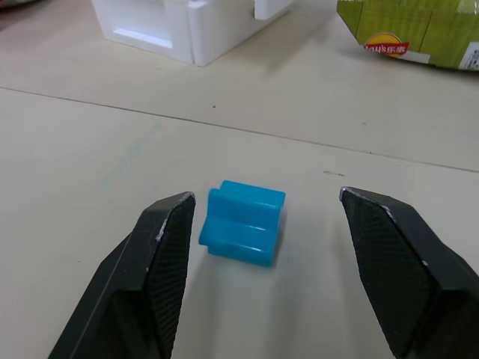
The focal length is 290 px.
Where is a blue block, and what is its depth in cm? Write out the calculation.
Location: (240, 231)
Opposite edges: (234, 258), (249, 185)
Span in pixels = √((249 − 234)² + (258 − 185)²) = 75 px
True span ≈ 3.0 cm
Distance from the camera = focal length × true span / span in pixels = 290 × 3.0 / 75 = 11.6 cm
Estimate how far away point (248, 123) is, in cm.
17.9
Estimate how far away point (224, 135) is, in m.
0.171
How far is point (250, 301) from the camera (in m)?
0.106
